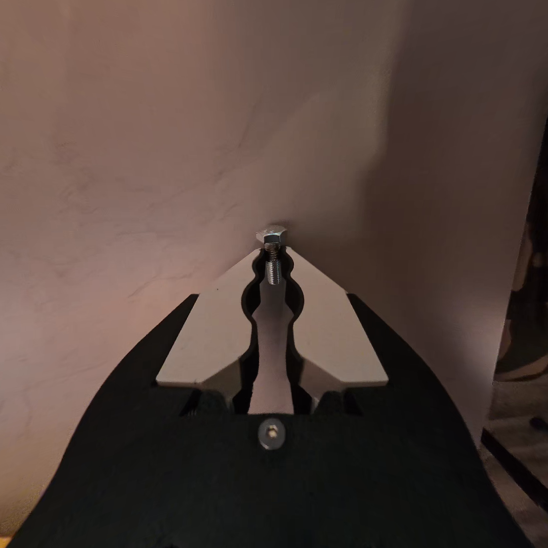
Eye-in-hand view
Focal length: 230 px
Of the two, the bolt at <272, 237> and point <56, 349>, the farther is point <56, 349>.
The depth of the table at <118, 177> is 14.1 centimeters.
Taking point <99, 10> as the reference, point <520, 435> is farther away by 109.1 centimeters.
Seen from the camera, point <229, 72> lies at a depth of 12.8 centimeters.
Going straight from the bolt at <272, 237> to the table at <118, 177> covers 10.1 centimeters.
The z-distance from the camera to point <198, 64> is 12.7 centimeters.
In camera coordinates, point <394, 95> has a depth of 13.5 centimeters.
